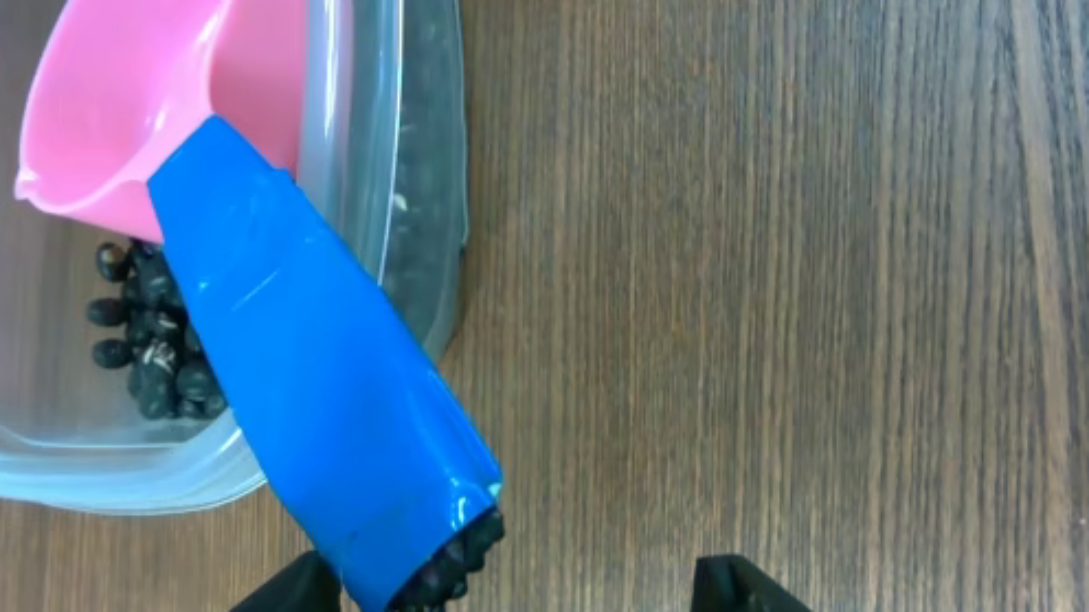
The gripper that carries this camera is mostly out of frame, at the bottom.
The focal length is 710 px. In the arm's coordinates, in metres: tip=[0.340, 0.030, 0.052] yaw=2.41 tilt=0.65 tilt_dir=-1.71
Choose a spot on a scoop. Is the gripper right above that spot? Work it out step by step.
Scoop: pixel (174, 47)
Spot straight below the gripper: (642, 516)
Gap right in the picture ≈ -0.089 m
Gap up in the picture ≈ 0.100 m
Picture right, in the arm's axes = (cos(yaw), sin(yaw)) = (cos(2.41), sin(2.41)) = (-0.744, 0.668)
Picture up, in the arm's axes = (-sin(yaw), cos(yaw)) = (-0.668, -0.744)
Move = gap right × picture right + gap up × picture up = -0.089 × (-0.744, 0.668) + 0.100 × (-0.668, -0.744) = (-0.001, -0.134) m
Target = tip + move = (0.340, 0.030) + (-0.001, -0.134) = (0.339, -0.104) m
Length of the move = √((-0.001)² + (-0.134)²) = 0.134 m
Lined up (within 0.02 m)? 0.134 ≥ 0.02, so no
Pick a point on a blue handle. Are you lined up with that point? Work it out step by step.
Blue handle: pixel (374, 459)
Spot straight below the gripper: (642, 516)
Gap right in the picture ≈ -0.006 m
Gap up in the picture ≈ 0.019 m
Picture right, in the arm's axes = (cos(yaw), sin(yaw)) = (cos(2.41), sin(2.41)) = (-0.744, 0.668)
Picture up, in the arm's axes = (-sin(yaw), cos(yaw)) = (-0.668, -0.744)
Move = gap right × picture right + gap up × picture up = -0.006 × (-0.744, 0.668) + 0.019 × (-0.668, -0.744) = (-0.008, -0.018) m
Target = tip + move = (0.340, 0.030) + (-0.008, -0.018) = (0.332, 0.012) m
Length of the move = √((-0.008)² + (-0.018)²) = 0.01970 m
Lined up (within 0.02 m)? 0.01970 < 0.02, so yes
